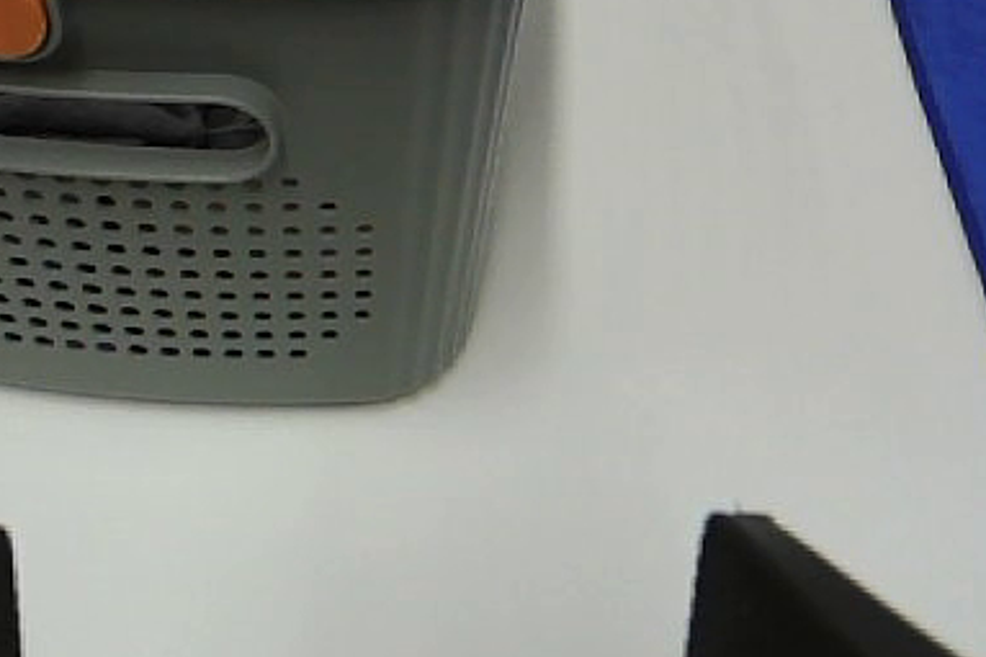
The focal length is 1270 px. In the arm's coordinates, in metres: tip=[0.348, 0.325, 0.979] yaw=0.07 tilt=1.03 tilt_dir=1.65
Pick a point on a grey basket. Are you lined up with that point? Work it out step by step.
Grey basket: pixel (176, 179)
Spot straight below the gripper: below the picture
Offset right in the picture: about -0.043 m
Offset up in the picture: about 0.173 m
Picture right, in the arm's axes = (cos(yaw), sin(yaw)) = (cos(0.07), sin(0.07)) = (0.998, 0.070)
Picture up, in the arm's axes = (-sin(yaw), cos(yaw)) = (-0.070, 0.998)
Move = offset right * picture right + offset up * picture up = -0.043 * (0.998, 0.070) + 0.173 * (-0.070, 0.998) = (-0.055, 0.170) m
Target = tip + move = (0.348, 0.325) + (-0.055, 0.170) = (0.293, 0.495) m
Distance to move = sqrt((-0.055)^2 + 0.170^2) = 0.179 m
Lined up (within 0.02 m)? 0.179 >= 0.02, so no
